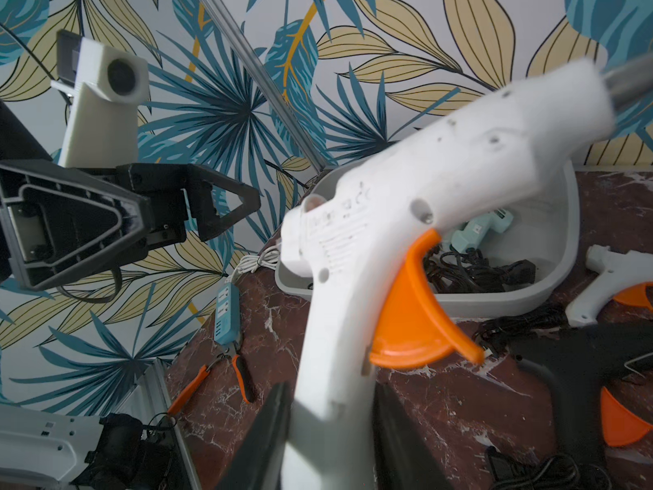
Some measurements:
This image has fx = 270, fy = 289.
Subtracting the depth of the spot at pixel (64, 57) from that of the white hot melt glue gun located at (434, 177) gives -10.8 centimetres.
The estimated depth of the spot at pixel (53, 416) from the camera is 40.0 centimetres.
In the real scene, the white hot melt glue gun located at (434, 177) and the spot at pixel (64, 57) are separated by 24.8 centimetres, point to point.
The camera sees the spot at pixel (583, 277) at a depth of 33.9 centimetres.
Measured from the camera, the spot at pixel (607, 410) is 25.2 centimetres away.
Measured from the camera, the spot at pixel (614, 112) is 5.9 centimetres away.
